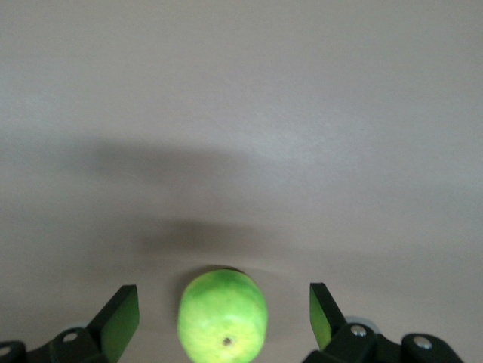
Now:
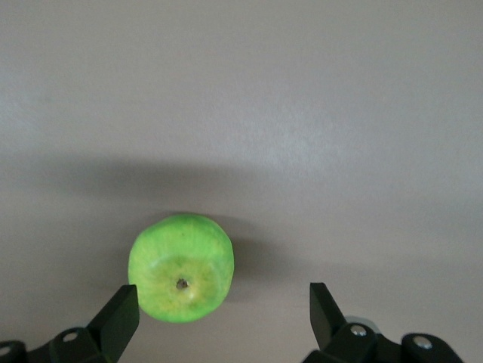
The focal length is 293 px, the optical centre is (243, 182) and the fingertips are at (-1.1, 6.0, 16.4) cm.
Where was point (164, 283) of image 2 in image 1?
[212, 341]
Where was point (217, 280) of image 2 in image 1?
[256, 338]
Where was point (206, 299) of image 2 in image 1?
[247, 354]
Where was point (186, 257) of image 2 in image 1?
[232, 321]
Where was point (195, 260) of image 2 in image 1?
[239, 323]
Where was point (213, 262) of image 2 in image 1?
[253, 324]
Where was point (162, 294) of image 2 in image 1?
[211, 351]
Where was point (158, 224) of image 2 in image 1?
[203, 284]
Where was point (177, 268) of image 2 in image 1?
[224, 329]
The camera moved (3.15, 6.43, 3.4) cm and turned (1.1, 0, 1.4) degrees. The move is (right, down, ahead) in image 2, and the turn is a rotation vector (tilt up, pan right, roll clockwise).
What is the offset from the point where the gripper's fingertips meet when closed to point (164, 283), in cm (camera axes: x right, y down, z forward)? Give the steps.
Match in image 1: (212, 341)
Lens distortion: small
Without the rotation = (212, 341) rotated by (-1.1, 0, -1.4) degrees = (216, 349)
Shift in y = 349 - 283 = 66 px
Pixels from centre = 349 - 182 = 167 px
Depth = (focal length * move down - pixels from centre * move ahead) / shift = (293 * 6.43 - 167 * 3.4) / 66 = (1883.99 - 567.8) / 66 = 1316.19 / 66 = 19.9 cm
Right of the camera = (x - centre x) * depth / focal length = (164 - 243) * 19.9 / 293 = -5.4 cm
Down from the camera = (y - centre y) * depth / focal length = (283 - 182) * 19.9 / 293 = 6.9 cm
Offset = (right, down, depth) - fingertips = (-5.4, 6.9, 19.9) - (-1.1, 6.0, 16.4) = (-4.3, 0.9, 3.5) cm
Would closing now pinch that exact spot? no
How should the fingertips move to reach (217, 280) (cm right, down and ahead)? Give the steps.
Match in image 1: (256, 338)
Lens distortion: small
Without the rotation = (256, 338) rotated by (-1.1, 0, -1.4) degrees = (260, 345)
Shift in y = 345 - 280 = 65 px
Pixels from centre = 345 - 182 = 163 px
Depth = (focal length * move down - pixels from centre * move ahead) / shift = (293 * 6.43 - 163 * 3.4) / 65 = (1883.99 - 554.2) / 65 = 1329.79 / 65 = 20.5 cm
Right of the camera = (x - centre x) * depth / focal length = (217 - 243) * 20.5 / 293 = -1.8 cm
Down from the camera = (y - centre y) * depth / focal length = (280 - 182) * 20.5 / 293 = 6.9 cm
Offset = (right, down, depth) - fingertips = (-1.8, 6.9, 20.5) - (-1.1, 6.0, 16.4) = (-0.7, 0.9, 4.1) cm
Would closing now pinch that exact spot? no
